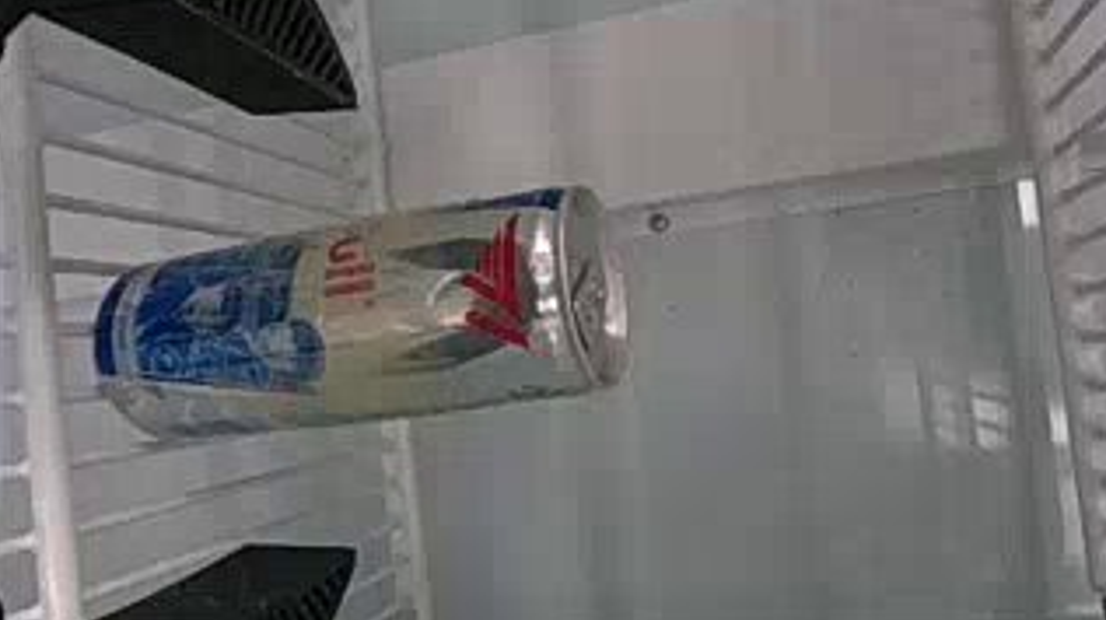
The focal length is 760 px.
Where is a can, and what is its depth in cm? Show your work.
Position in the image: (442, 310)
Endpoints: (346, 226), (372, 417)
Apparent size = sqrt((372 - 346)^2 + (417 - 226)^2) = 193 px
Real size: about 4.8 cm
Distance from the camera = focal length * real size / apparent size = 760 * 4.8 / 193 = 18.9 cm
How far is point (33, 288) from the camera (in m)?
0.182
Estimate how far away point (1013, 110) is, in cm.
29.2
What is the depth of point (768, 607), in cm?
32.9
